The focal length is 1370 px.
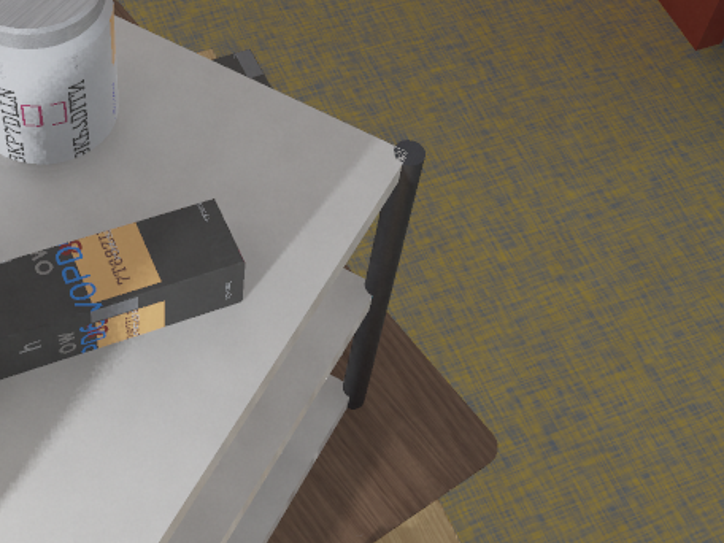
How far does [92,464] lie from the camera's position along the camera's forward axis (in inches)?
26.63

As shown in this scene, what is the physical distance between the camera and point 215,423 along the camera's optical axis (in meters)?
0.697

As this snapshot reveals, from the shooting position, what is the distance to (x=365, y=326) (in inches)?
37.64

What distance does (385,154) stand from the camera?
2.636ft

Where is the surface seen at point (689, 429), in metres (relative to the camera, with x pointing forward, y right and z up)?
(1.863, 0.438, -0.211)

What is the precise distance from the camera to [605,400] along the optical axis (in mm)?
1872

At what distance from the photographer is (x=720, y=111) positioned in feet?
7.152

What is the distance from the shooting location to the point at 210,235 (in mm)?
711

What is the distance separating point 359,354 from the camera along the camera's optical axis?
0.990 meters

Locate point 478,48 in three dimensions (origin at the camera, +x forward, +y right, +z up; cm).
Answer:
(219.8, 18.6, 35.6)
